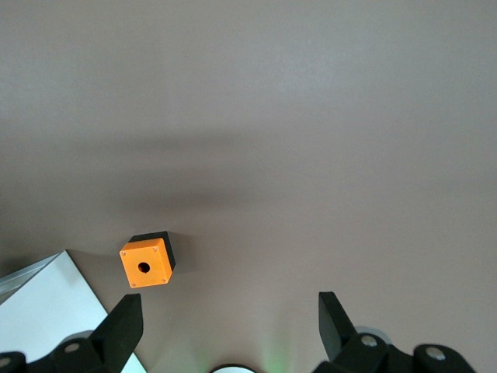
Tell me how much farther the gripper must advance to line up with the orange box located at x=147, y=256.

roughly 0.362 m

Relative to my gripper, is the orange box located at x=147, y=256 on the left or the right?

left

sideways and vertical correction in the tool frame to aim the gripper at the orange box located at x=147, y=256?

left 0.168 m / down 0.106 m

